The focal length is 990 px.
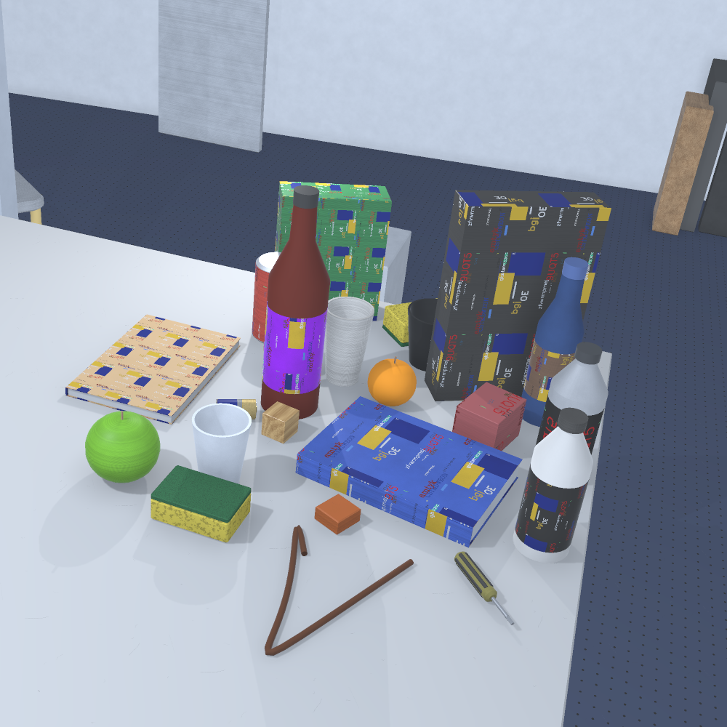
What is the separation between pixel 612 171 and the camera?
4613mm

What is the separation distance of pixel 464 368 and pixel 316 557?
0.385 metres

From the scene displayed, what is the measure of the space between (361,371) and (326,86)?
3473 millimetres

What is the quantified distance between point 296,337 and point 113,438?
258 mm

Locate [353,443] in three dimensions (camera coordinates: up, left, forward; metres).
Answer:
(-0.098, 0.012, 1.206)

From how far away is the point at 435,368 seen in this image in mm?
1352

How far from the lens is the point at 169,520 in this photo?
3.560 feet

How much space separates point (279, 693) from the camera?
911mm

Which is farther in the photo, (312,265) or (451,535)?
(312,265)

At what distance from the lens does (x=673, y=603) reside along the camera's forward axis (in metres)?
2.273

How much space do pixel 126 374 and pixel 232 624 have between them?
454 millimetres

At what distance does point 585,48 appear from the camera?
4.359 metres

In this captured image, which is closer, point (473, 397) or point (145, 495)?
point (145, 495)

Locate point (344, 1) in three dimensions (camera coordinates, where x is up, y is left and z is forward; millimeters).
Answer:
(1609, 86, 4419)

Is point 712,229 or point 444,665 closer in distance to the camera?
point 444,665

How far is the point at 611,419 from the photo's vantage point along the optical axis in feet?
9.566

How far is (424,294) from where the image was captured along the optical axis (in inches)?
136.93

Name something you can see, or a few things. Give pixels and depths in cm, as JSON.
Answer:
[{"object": "cup", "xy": [221, 448], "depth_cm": 110.6}, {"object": "bottle", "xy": [296, 313], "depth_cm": 120.5}]
